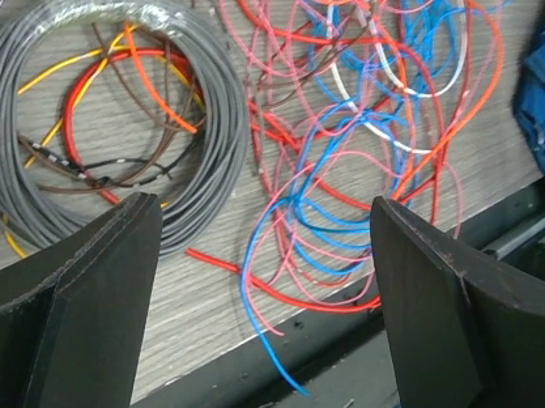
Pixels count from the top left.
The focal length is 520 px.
Quick check: fingertips to the grey coil at (5, 190), along the approach axis, how far? 0.02m
